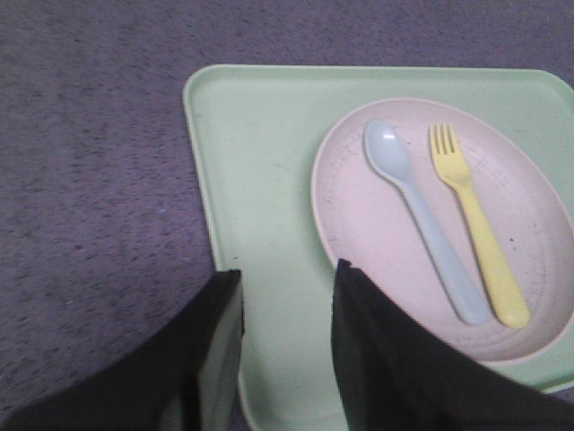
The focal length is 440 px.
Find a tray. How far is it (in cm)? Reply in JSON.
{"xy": [260, 120], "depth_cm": 33.0}
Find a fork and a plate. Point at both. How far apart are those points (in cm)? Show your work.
Fork: at (507, 298), depth ≈ 29.6 cm
Plate: at (363, 220), depth ≈ 30.8 cm
Difference across the image ≈ 10.7 cm
Depth difference = 30.8 − 29.6 = 1.2 cm
Distance = √(difference across the image² + depth difference²) = √(10.7² + 1.2²) = 10.8 cm
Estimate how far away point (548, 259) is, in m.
0.32
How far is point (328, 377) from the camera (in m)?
0.26
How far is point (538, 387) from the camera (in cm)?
27.9
